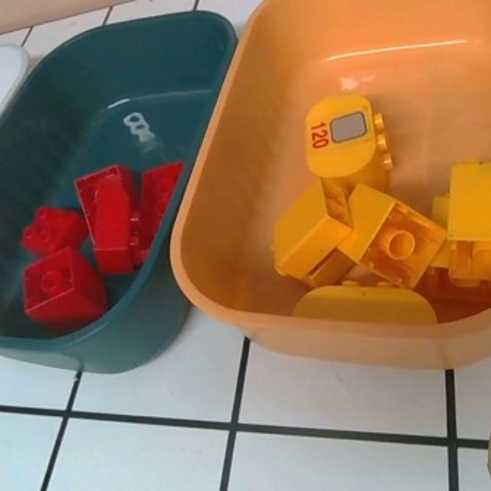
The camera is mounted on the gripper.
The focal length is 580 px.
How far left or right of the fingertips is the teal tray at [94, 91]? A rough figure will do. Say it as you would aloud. left by ten centimetres
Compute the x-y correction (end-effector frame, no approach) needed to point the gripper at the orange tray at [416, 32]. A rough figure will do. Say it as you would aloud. right by twelve centimetres, up by two centimetres
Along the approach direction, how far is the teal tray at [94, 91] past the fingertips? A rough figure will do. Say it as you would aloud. thirty-eight centimetres
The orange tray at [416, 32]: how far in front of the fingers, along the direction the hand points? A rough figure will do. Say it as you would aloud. thirty-two centimetres
